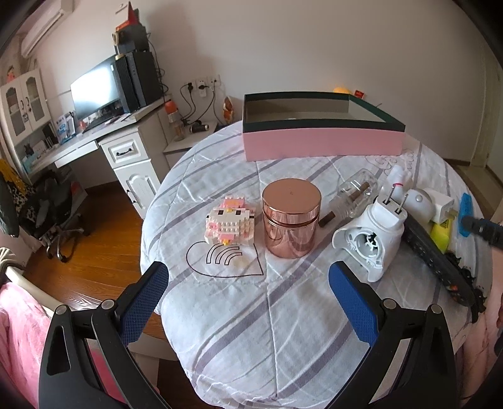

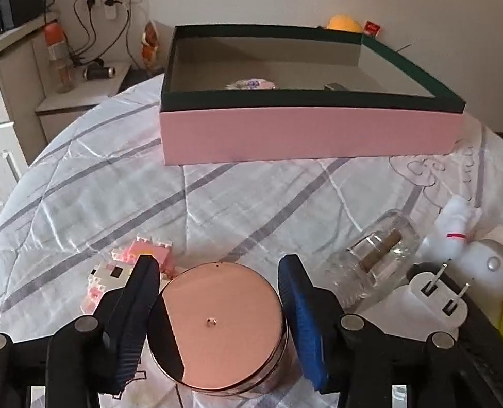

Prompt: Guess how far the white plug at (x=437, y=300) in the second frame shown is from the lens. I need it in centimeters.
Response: 11.3 cm

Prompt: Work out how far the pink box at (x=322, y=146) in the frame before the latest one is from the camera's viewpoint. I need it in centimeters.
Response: 26.0 cm

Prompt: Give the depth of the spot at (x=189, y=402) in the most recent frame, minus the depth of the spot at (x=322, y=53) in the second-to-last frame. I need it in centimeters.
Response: -81.8 cm

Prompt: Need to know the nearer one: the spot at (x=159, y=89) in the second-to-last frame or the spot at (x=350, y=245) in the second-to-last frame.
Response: the spot at (x=350, y=245) in the second-to-last frame

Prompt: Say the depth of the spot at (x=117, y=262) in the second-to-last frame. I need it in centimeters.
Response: 102.8 cm

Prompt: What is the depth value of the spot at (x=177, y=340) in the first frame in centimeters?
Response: 12.5 cm

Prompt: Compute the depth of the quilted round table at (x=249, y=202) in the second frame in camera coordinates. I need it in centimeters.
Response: 20.9 cm

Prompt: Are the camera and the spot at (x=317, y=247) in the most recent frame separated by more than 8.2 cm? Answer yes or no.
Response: yes

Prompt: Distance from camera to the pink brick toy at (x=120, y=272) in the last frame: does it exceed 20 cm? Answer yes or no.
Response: no

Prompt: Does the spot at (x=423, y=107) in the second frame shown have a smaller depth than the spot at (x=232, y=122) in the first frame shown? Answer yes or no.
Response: yes

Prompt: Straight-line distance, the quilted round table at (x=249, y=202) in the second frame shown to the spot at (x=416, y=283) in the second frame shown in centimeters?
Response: 12.0 cm

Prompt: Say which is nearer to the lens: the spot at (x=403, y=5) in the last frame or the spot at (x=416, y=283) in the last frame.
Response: the spot at (x=416, y=283) in the last frame

